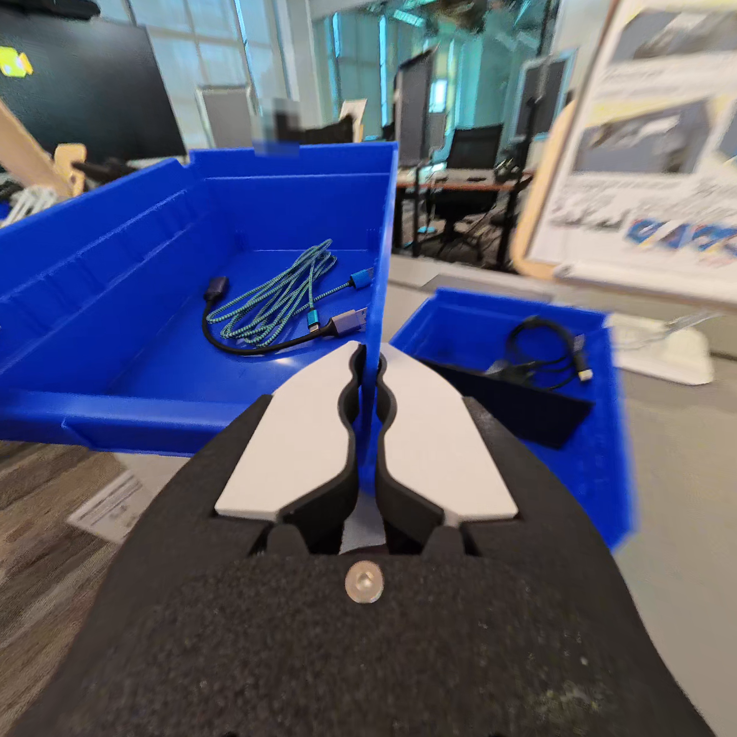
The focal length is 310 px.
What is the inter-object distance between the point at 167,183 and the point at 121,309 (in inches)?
5.12

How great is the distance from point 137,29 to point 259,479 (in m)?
4.48

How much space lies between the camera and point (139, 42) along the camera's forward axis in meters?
2.76

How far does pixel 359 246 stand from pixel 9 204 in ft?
6.55

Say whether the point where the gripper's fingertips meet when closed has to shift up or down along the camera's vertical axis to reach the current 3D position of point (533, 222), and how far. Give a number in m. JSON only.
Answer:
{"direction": "up", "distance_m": 0.191}

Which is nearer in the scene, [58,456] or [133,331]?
[133,331]

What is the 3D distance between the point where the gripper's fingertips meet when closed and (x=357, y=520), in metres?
0.21

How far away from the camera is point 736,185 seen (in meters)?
0.33

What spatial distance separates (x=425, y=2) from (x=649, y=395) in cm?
720.1

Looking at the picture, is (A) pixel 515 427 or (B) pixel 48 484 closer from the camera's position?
(A) pixel 515 427

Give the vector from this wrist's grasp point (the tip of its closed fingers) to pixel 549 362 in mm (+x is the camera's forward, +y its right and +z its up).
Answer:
(244, 227, -2)

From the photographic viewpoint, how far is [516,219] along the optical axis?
2.41 m

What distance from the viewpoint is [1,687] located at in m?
0.75

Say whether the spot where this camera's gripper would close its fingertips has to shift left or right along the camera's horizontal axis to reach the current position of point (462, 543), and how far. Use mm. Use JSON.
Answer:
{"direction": "right", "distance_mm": 18}

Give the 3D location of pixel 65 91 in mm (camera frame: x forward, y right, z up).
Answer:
(2532, -2479, 2271)

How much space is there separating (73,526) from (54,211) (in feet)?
4.47

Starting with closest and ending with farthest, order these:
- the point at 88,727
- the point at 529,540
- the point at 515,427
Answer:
the point at 88,727 → the point at 529,540 → the point at 515,427

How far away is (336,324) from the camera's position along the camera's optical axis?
0.24 metres

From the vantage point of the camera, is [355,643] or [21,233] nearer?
[355,643]

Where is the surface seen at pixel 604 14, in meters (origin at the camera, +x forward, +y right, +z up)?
(3.771, 2.881, 4.314)

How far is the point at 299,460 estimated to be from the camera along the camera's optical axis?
0.242ft

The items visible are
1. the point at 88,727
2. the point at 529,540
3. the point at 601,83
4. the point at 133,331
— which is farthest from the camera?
the point at 601,83

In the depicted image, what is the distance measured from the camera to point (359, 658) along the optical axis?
4.2 centimetres

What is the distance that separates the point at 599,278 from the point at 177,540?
0.47m

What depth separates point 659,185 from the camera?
35.8 centimetres

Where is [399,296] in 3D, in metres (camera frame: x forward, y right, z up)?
(0.668, 0.068, 0.155)

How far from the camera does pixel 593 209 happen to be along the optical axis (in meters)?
0.39
